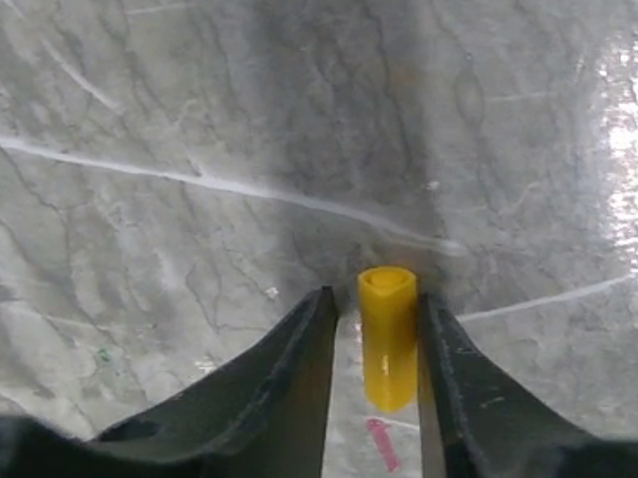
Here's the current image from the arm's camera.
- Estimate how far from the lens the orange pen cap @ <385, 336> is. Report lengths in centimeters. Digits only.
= 14.3
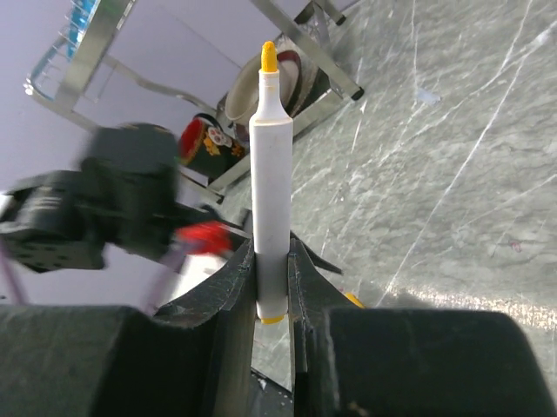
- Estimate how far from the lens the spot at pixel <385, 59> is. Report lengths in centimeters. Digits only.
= 54.7
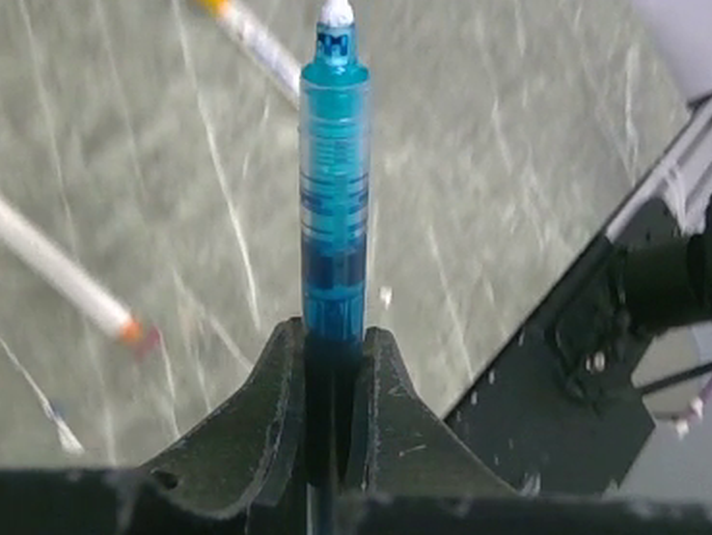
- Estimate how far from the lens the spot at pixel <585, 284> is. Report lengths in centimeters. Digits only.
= 51.3
